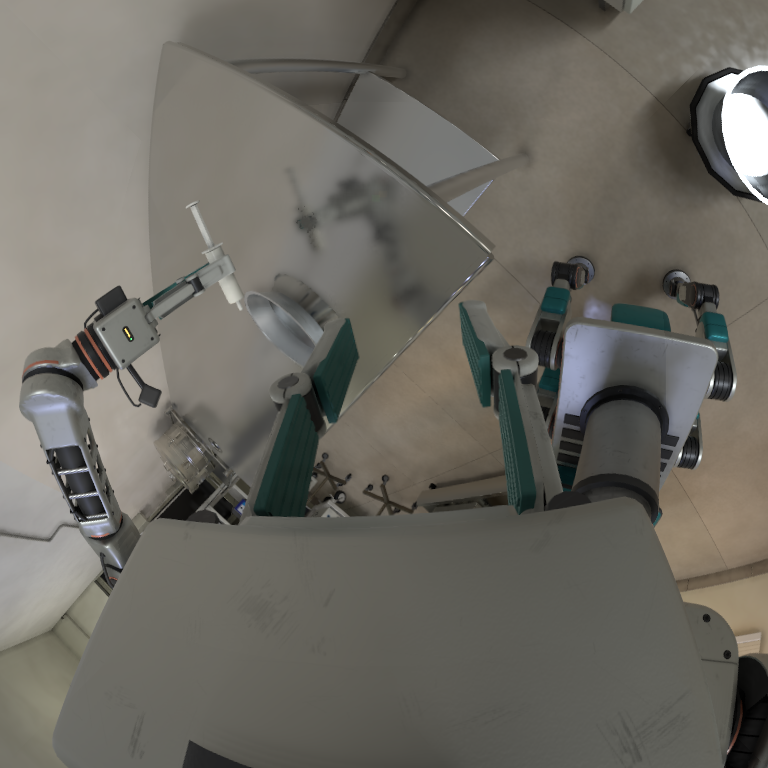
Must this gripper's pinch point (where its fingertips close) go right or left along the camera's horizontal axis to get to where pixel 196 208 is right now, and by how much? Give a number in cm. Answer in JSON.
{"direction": "left", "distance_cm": 25.2}

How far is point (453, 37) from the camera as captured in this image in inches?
27.13

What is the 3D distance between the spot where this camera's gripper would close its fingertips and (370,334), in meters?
0.334

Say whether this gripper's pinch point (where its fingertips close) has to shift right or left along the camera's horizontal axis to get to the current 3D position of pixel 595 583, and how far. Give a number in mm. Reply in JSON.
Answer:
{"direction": "right", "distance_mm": 17}

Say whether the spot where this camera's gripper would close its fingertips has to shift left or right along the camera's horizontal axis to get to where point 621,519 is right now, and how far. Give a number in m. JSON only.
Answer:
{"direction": "right", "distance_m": 0.025}

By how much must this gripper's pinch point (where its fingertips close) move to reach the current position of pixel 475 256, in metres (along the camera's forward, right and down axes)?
(0.173, 0.083, -0.112)

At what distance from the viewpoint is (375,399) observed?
1.994 m

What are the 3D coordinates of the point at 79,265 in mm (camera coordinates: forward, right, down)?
(597, -715, -278)

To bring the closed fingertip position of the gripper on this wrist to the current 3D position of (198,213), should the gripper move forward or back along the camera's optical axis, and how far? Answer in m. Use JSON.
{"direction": "forward", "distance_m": 0.213}

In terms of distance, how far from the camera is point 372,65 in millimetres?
711

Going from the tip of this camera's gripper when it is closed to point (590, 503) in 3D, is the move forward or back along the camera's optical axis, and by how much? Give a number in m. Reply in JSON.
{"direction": "back", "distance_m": 0.122}

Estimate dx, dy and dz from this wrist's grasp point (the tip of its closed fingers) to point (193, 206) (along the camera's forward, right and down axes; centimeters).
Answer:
(20.6, -25.5, -20.9)

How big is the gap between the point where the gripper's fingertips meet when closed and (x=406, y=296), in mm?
269

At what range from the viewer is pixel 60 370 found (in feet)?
0.905

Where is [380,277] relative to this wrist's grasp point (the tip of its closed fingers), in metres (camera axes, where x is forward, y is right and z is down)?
(0.256, -0.015, -0.112)

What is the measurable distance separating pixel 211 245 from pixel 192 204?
0.062 metres

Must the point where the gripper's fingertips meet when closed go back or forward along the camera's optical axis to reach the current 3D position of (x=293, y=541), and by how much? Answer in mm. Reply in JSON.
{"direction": "back", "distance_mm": 118}

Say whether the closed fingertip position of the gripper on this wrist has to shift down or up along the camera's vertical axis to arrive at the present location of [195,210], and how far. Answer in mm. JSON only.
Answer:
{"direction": "up", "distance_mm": 205}
